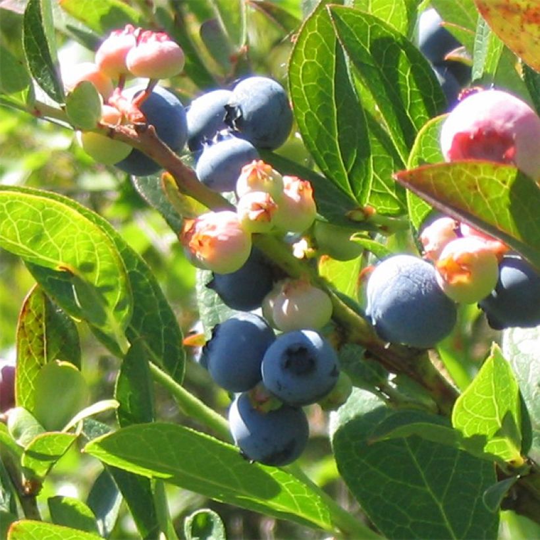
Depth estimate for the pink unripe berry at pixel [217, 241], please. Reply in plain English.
Looking through the camera, the pink unripe berry at pixel [217, 241] is about 24.8 cm away.

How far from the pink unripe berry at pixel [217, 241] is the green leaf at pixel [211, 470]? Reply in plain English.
distance from the green leaf at pixel [211, 470] to the pink unripe berry at pixel [217, 241] is roughly 4.1 cm

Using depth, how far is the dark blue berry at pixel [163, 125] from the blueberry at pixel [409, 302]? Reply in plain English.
The Euclidean distance from the dark blue berry at pixel [163, 125] to the blueberry at pixel [409, 302] measures 4.9 cm.

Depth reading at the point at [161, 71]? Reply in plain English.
The point at [161, 71] is at a depth of 27.0 cm.

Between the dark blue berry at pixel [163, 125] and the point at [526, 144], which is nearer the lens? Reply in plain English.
Comparing the point at [526, 144] and the dark blue berry at pixel [163, 125], the smaller distance from the camera belongs to the point at [526, 144].

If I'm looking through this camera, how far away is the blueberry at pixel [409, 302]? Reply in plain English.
In this image, the depth of the blueberry at pixel [409, 302] is roughly 25.3 cm.

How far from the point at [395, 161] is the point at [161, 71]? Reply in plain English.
The point at [395, 161] lies at a distance from the point at [161, 71] of about 3.9 cm.

